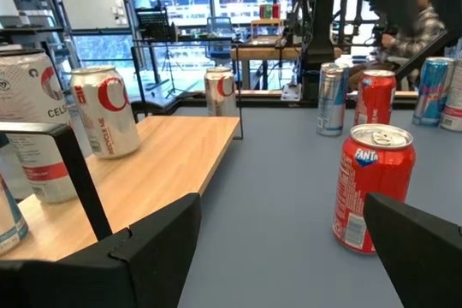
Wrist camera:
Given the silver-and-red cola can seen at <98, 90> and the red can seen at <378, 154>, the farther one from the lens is the silver-and-red cola can.
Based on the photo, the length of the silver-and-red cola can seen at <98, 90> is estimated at 12.0 cm.
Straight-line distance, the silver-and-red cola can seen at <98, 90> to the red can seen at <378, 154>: 32.9 cm.
